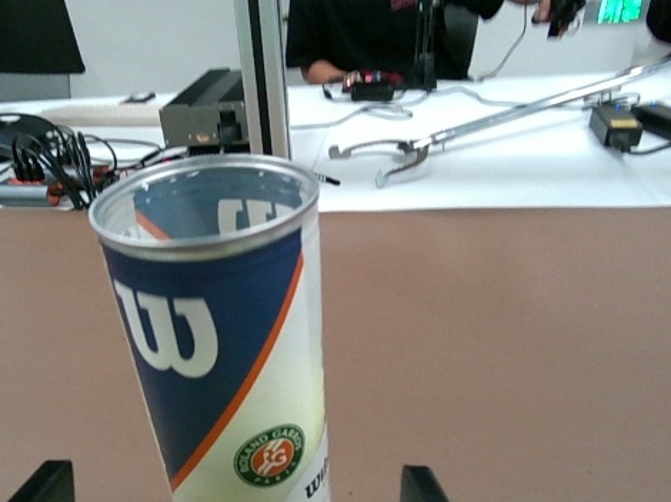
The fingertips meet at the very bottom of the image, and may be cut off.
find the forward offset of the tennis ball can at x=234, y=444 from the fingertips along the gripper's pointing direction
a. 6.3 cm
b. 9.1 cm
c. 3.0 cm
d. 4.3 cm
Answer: c
